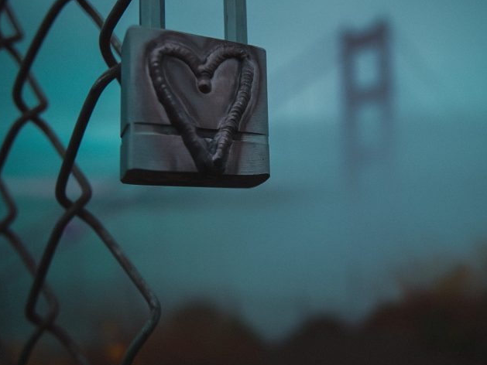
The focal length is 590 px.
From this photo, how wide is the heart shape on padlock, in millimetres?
25

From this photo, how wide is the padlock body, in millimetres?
47

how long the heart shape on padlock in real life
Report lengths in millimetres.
36

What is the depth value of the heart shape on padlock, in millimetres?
165

